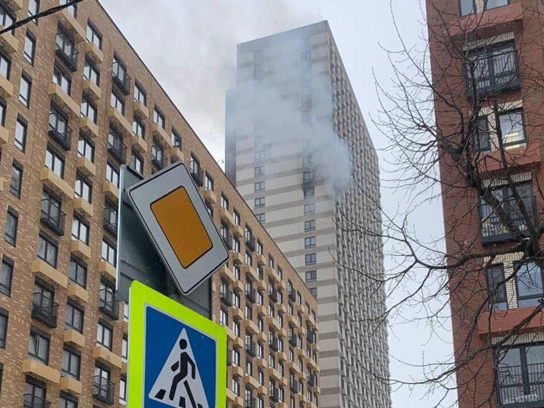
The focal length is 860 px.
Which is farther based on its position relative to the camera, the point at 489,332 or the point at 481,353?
the point at 481,353

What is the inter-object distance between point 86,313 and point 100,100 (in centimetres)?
1129

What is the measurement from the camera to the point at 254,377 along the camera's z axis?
2333 inches

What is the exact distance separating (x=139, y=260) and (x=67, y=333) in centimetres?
3424

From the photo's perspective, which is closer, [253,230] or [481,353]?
[481,353]

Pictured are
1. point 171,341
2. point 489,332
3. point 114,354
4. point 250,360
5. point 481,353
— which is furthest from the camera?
point 250,360

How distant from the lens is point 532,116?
91.3ft

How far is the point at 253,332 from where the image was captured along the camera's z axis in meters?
60.4

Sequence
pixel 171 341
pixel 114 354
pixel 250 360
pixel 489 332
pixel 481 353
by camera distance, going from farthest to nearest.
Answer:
pixel 250 360, pixel 114 354, pixel 481 353, pixel 489 332, pixel 171 341

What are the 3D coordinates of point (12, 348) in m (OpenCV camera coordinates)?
(-10.10, 5.63, 33.56)

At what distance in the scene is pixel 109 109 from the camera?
44.4 m

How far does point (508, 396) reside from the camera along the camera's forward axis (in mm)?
24866

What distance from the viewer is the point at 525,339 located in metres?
26.3

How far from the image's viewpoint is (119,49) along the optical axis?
155ft

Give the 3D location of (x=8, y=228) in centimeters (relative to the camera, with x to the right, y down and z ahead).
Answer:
(-1067, 100, 3493)

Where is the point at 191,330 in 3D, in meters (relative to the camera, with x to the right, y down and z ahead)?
(-0.39, 0.62, 4.25)

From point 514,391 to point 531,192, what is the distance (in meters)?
6.21

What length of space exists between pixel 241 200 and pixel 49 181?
27.1 meters

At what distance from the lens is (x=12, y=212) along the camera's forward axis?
35278mm

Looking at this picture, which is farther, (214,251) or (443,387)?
(443,387)

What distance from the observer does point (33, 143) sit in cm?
3747

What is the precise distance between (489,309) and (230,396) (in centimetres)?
4383

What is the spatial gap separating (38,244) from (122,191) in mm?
33984
